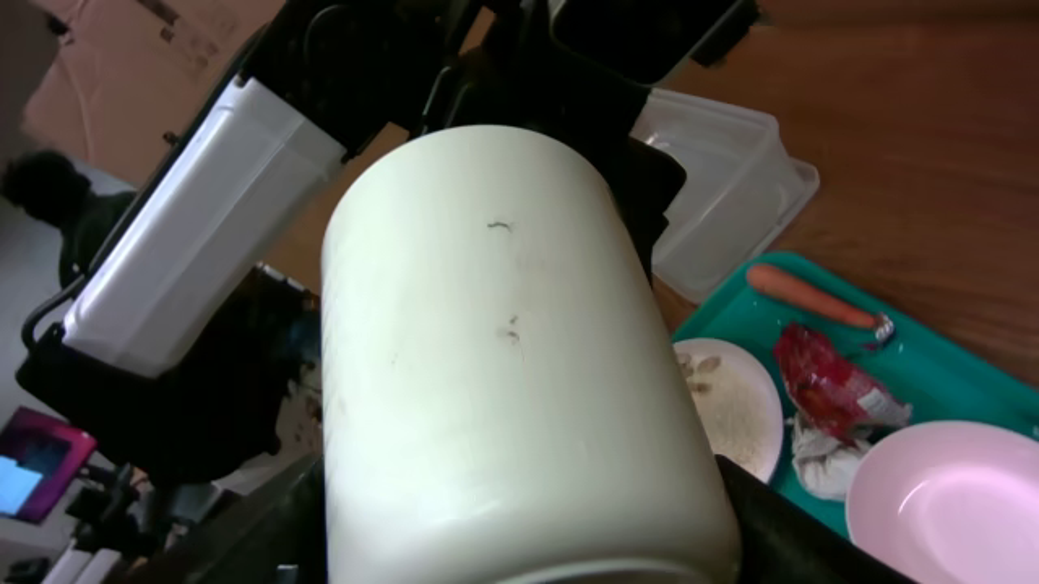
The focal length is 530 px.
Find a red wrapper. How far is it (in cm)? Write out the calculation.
Location: (841, 398)
Opposite edges: (777, 345), (872, 424)
Span in pixels = √((872 − 777)² + (424 − 345)²) = 124 px
Actual span ≈ 9.7 cm
Distance from the camera = focal length × actual span / span in pixels = 530 × 9.7 / 124 = 41.5 cm
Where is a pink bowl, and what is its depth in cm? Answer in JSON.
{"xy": [944, 493], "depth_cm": 34.2}
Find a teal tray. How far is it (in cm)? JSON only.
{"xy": [953, 388], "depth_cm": 37.2}
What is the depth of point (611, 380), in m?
0.079
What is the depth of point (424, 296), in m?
0.086
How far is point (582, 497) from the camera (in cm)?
6.7
